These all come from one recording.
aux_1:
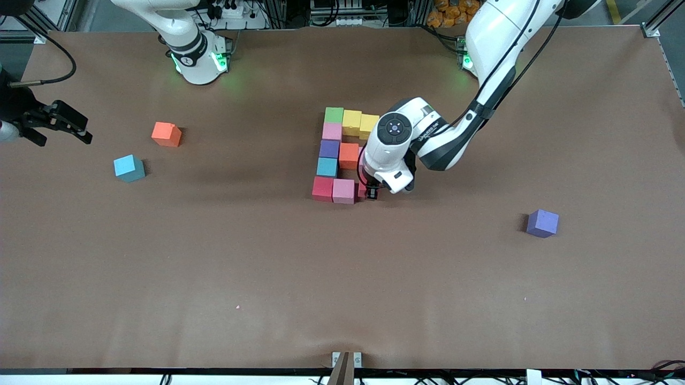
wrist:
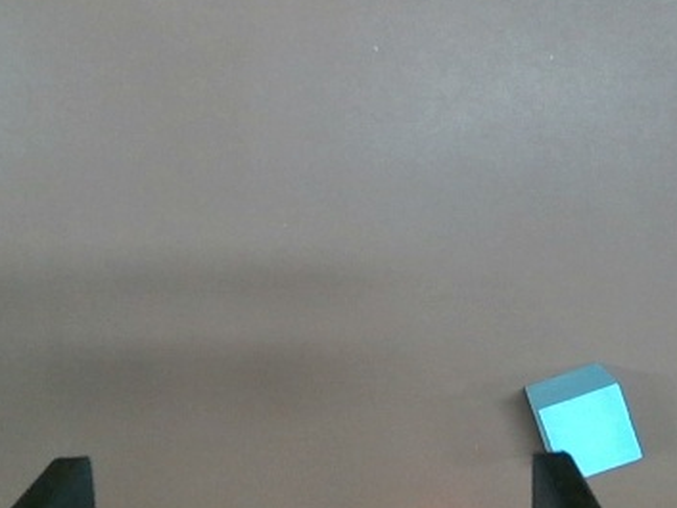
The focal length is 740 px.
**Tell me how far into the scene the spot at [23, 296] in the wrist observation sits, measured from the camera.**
61.7 centimeters.

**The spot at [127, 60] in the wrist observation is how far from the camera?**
58.7 centimeters.

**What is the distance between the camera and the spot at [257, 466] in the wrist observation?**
62.2 centimeters.

